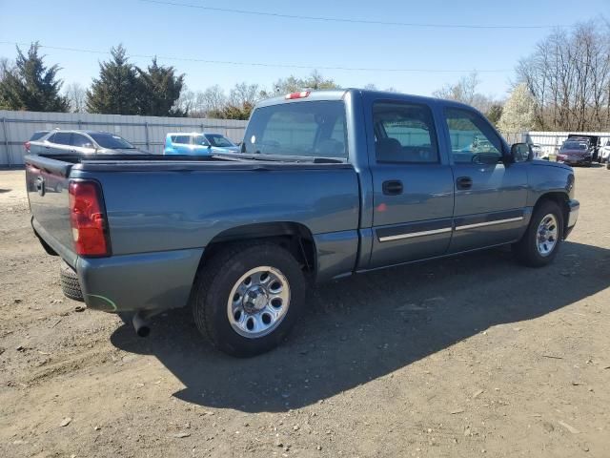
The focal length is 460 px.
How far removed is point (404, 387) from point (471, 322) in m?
1.34

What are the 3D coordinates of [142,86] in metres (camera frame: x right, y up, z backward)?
(-14.31, 12.55, -40.09)

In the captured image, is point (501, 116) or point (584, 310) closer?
point (584, 310)

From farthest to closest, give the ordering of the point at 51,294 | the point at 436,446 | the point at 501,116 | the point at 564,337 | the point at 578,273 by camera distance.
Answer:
the point at 501,116, the point at 578,273, the point at 51,294, the point at 564,337, the point at 436,446

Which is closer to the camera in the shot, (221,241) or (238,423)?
(238,423)

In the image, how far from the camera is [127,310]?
9.48 ft

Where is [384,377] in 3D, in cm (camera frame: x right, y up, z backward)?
(55, -103, -316)

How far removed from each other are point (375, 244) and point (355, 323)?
0.74 metres

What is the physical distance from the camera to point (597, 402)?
290cm

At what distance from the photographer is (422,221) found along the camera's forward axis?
414 centimetres

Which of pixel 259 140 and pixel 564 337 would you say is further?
pixel 259 140

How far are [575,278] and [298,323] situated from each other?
3.52 m

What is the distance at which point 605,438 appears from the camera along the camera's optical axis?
2.56 m

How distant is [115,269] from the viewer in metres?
2.71

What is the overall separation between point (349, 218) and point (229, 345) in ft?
4.37

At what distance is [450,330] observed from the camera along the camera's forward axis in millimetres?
3895

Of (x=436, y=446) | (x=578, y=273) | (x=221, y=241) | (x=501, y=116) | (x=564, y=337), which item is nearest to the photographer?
(x=436, y=446)

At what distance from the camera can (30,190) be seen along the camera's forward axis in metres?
3.79

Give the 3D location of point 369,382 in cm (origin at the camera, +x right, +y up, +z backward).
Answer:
(44, -104, -310)

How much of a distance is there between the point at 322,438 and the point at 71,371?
72.5 inches

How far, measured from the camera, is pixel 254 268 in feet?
10.6

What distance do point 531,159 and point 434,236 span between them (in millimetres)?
1858

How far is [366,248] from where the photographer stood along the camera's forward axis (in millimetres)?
3783
